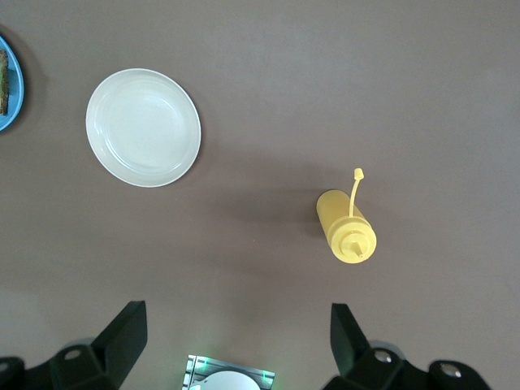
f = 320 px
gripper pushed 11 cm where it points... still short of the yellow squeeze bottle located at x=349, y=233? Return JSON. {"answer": true}
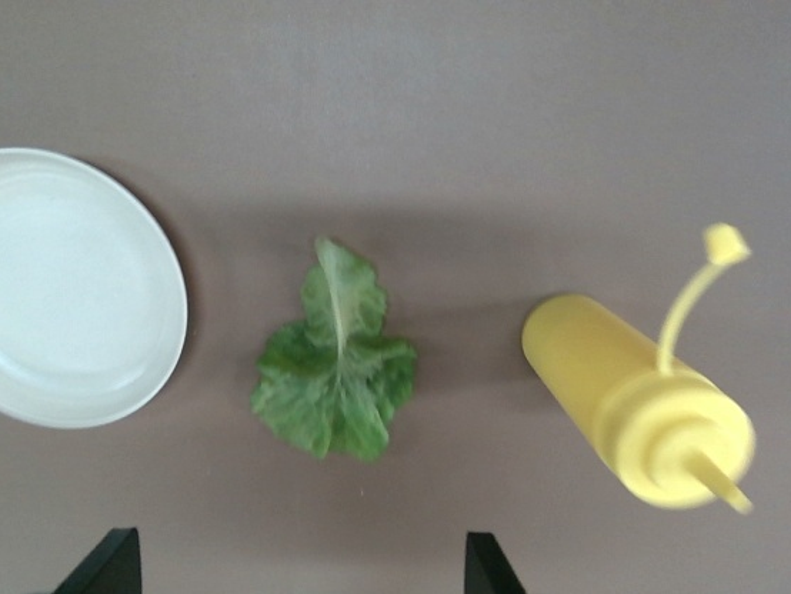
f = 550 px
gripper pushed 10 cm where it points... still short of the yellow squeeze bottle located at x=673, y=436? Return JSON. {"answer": false}
